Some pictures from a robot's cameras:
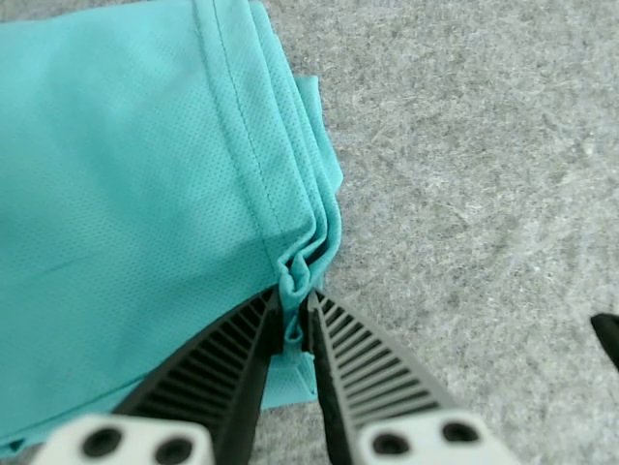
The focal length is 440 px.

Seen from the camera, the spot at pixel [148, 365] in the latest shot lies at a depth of 149 millimeters.
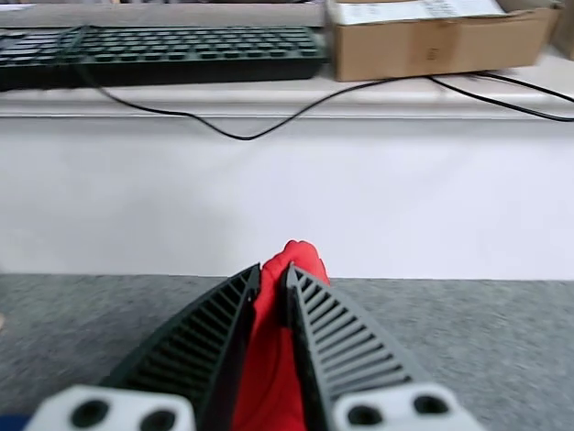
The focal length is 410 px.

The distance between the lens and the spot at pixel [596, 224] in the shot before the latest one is 191 millimeters.
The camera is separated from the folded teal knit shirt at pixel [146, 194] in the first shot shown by 150 millimeters.
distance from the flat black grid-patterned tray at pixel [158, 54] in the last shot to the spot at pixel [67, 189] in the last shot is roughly 200 millimeters
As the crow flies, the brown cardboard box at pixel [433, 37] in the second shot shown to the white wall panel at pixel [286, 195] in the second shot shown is 212 millimeters.
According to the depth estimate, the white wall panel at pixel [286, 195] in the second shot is 466 millimeters from the camera.
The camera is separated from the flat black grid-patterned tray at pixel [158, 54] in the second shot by 371 millimeters.
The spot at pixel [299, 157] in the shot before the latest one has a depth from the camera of 152 millimeters.
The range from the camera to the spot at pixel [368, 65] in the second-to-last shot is 184 millimeters.
